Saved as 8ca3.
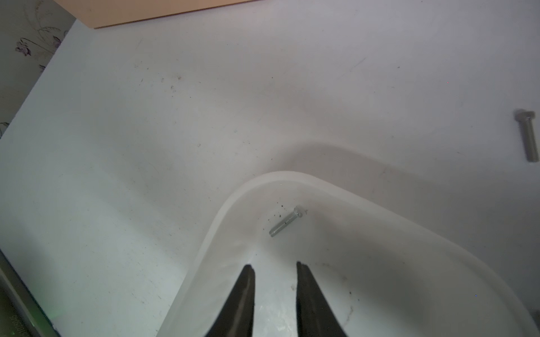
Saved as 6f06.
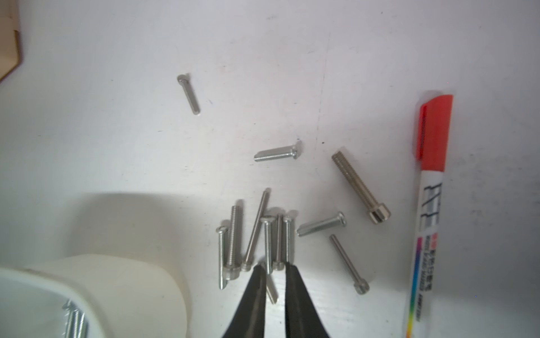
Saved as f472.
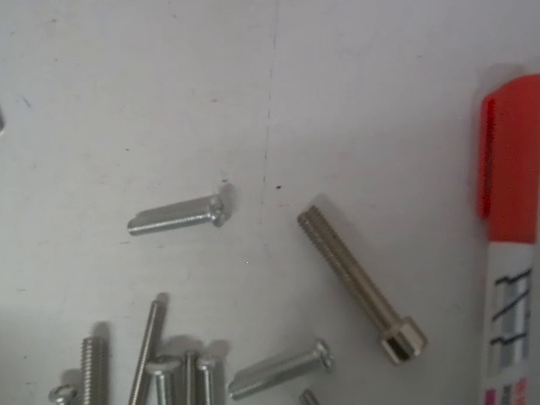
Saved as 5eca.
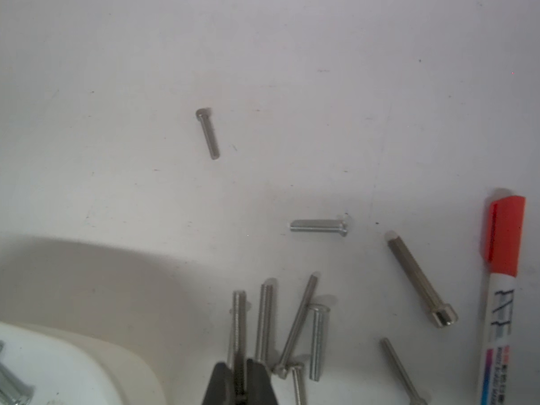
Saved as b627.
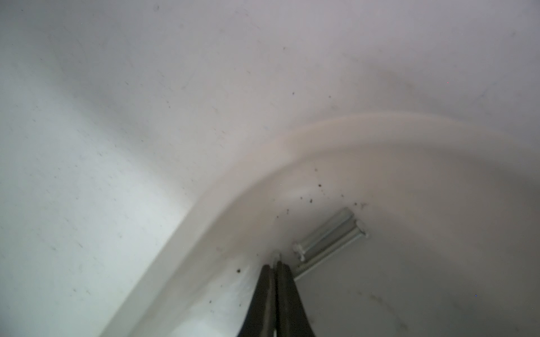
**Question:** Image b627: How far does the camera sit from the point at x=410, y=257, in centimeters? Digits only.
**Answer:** 9.0

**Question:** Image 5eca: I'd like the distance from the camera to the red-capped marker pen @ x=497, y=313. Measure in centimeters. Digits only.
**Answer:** 17.1

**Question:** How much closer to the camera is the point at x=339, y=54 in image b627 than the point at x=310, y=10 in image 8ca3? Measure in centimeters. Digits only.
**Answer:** 11.5

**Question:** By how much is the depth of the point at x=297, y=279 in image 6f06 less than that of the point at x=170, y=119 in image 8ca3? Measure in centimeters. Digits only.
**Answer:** 14.7

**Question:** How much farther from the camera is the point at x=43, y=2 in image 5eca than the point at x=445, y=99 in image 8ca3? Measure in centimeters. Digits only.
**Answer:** 9.0

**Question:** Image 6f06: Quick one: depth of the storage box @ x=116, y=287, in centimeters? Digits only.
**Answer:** 11.5

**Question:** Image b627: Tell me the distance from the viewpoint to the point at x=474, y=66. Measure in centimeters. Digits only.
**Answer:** 9.1

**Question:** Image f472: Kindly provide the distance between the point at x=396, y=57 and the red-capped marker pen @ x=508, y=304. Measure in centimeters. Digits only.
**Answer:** 7.3

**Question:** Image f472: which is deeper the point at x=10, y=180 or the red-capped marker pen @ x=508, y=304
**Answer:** point at x=10, y=180

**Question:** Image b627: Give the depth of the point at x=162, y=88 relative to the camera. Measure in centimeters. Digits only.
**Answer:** 11.2

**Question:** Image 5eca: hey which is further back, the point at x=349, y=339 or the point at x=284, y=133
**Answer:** point at x=284, y=133

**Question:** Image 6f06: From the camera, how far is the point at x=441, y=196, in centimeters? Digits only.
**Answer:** 11.3

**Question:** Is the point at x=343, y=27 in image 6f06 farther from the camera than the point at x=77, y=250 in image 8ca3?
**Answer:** No

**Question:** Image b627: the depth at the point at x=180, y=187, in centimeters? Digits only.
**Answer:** 10.7

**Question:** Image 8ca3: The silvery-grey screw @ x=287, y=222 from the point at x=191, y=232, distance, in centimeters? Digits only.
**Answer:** 9.7

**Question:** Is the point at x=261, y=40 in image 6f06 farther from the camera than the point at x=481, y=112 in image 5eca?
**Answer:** No

